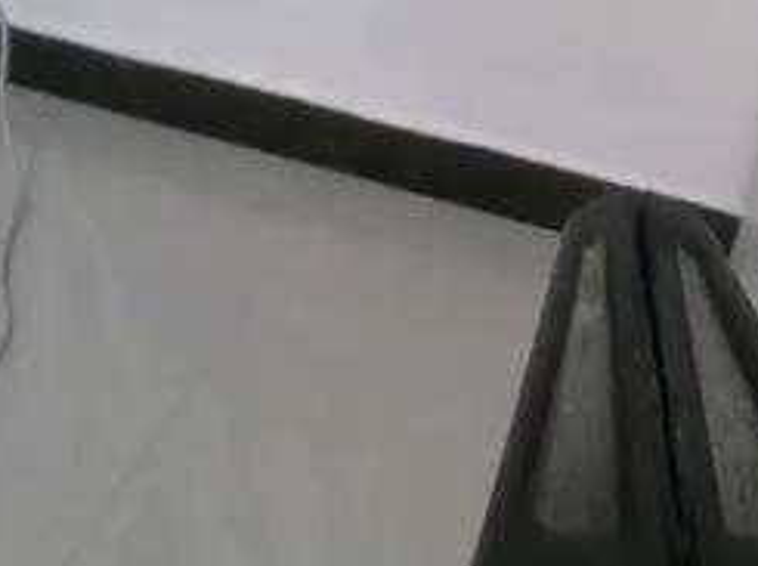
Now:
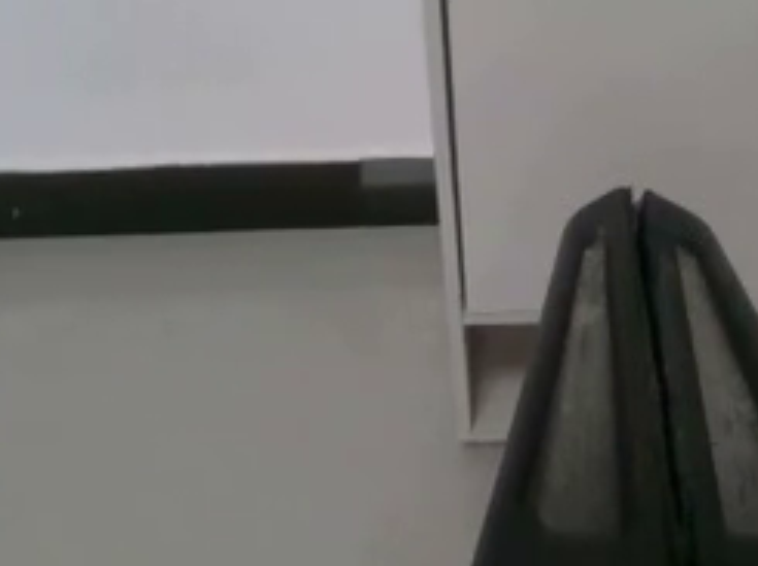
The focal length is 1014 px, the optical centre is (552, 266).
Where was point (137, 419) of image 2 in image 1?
[400, 374]
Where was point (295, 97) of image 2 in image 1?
[621, 122]
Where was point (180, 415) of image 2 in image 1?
[438, 384]
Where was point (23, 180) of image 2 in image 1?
[356, 124]
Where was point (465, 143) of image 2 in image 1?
out of view
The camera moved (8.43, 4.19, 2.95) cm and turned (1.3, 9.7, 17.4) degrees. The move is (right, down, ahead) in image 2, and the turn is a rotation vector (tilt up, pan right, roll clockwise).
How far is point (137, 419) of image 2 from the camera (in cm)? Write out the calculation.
In image 1: (400, 374)
Lens distortion: small
With the camera's turn undone = (400, 374) rotated by (-1.3, -9.7, -17.4) degrees = (265, 470)
Parallax in x = 265 − 137 = 128 px
Pixels from centre = 265 − 552 = -287 px
Depth = (focal length × move right − pixels from centre × move ahead) ÷ parallax = (1014 × 8.43 − (-287) × 2.95) ÷ 128 = (8548.02 − (-846.65)) ÷ 128 = 9394.67 ÷ 128 = 73.4 cm
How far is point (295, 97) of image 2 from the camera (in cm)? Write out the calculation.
In image 1: (621, 122)
Lens distortion: small
With the camera's turn undone = (621, 122) rotated by (-1.3, -9.7, -17.4) degrees = (409, 156)
Parallax in x = 409 − 295 = 114 px
Pixels from centre = 409 − 552 = -143 px
Depth = (focal length × move right − pixels from centre × move ahead) ÷ parallax = (1014 × 8.43 − (-143) × 2.95) ÷ 114 = (8548.02 − (-421.85)) ÷ 114 = 8969.87 ÷ 114 = 78.7 cm
